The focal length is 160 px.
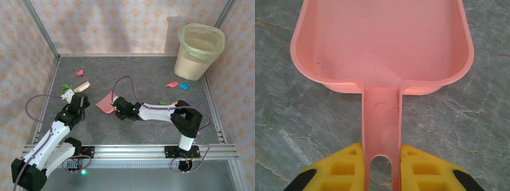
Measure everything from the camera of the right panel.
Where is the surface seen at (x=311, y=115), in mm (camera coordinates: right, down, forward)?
(-65, 19, 138)

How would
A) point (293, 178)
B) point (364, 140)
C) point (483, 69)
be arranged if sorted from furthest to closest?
point (483, 69)
point (293, 178)
point (364, 140)

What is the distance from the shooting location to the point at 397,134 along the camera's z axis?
0.305 feet

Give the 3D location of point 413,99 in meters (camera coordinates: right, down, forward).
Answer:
(0.027, 0.005, 0.147)

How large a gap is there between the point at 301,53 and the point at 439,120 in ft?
0.43

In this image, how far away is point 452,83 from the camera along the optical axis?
152 mm

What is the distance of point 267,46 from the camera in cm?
14.6

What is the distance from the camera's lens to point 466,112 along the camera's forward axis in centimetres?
14.8

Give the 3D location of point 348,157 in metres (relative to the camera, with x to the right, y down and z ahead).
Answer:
(-0.017, 0.030, 0.074)

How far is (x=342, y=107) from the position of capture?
0.14 meters

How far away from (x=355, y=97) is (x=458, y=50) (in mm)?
98

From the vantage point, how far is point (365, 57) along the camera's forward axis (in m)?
0.14

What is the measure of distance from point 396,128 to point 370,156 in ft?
0.07

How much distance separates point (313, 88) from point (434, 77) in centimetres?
11.0

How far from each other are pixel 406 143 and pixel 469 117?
0.212 ft

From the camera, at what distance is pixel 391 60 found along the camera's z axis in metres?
0.14

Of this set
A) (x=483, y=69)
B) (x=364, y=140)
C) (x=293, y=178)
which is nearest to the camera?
(x=364, y=140)

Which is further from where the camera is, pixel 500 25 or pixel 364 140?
pixel 500 25

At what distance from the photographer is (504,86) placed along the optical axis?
0.15 m

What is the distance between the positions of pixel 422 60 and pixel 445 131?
6.9cm

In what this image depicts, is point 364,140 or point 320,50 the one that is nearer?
point 364,140

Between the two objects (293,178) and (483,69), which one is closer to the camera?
(293,178)

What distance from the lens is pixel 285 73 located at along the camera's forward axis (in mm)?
143
